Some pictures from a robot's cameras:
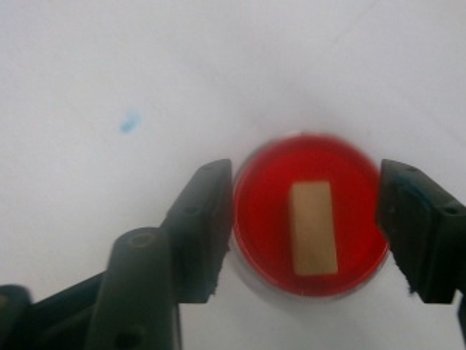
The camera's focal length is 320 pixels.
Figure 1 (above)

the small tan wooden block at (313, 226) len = 3.5cm
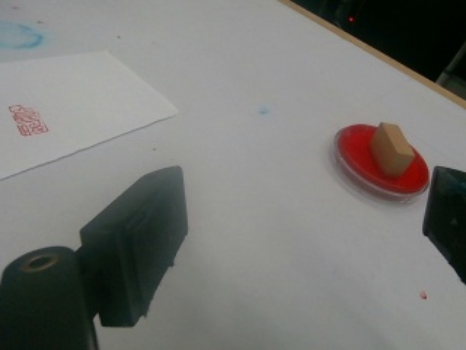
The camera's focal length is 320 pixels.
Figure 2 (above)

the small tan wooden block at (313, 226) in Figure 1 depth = 12.2cm
